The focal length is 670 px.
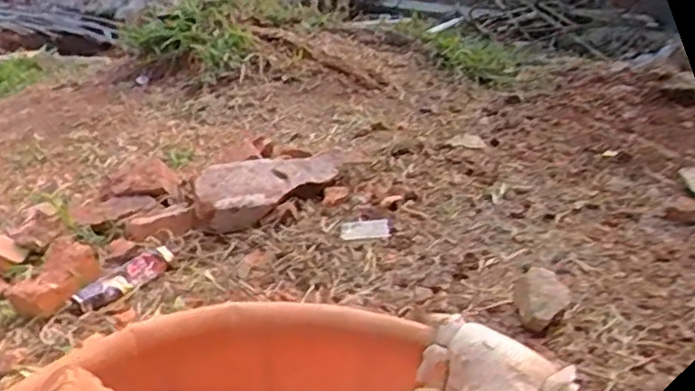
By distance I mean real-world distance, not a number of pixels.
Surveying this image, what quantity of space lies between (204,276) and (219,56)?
645 millimetres

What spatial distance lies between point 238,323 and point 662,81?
2.892ft

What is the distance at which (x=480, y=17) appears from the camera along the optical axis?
1.904 metres

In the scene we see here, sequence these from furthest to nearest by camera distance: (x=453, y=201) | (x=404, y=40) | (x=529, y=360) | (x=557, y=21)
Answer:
(x=557, y=21) → (x=404, y=40) → (x=453, y=201) → (x=529, y=360)

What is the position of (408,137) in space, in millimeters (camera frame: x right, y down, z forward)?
(91, -87, 999)

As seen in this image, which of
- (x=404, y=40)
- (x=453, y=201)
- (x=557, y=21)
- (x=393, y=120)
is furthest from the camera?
(x=557, y=21)

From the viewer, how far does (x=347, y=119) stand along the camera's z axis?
1.074 metres

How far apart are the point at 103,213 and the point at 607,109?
0.737m

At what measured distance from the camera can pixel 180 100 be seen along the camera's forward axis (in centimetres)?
121.4

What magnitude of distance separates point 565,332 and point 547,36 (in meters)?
1.284

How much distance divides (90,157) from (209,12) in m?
0.472

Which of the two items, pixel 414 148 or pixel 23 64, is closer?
pixel 414 148

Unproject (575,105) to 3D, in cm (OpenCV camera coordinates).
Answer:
(35.8, -14.2, 105.3)

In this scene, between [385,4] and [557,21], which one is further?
[385,4]

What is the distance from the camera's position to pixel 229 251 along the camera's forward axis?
743mm

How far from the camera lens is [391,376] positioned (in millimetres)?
395

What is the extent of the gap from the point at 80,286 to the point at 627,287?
52.1cm

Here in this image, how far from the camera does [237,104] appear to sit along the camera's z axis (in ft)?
3.752

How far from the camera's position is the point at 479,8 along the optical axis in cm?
194.0

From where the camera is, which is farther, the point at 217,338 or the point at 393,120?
the point at 393,120

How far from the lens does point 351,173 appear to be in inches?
33.94

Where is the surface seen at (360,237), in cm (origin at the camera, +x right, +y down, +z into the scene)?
(1.4, 4.6, 73.6)

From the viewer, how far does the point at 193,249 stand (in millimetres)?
733
